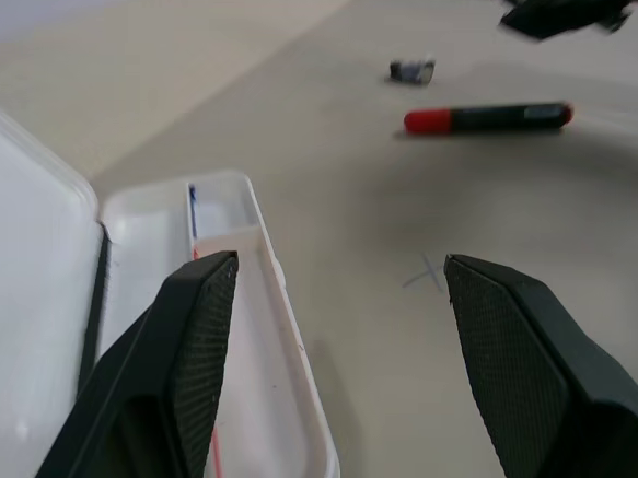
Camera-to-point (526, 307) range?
Looks like 7.0 centimetres.
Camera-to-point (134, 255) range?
Looks like 24.5 centimetres.
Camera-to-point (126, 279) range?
Looks like 23.1 centimetres.
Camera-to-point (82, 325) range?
Looks like 20.0 centimetres.
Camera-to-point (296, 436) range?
Looks like 17.3 centimetres.
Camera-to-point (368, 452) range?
Looks like 16.6 centimetres.
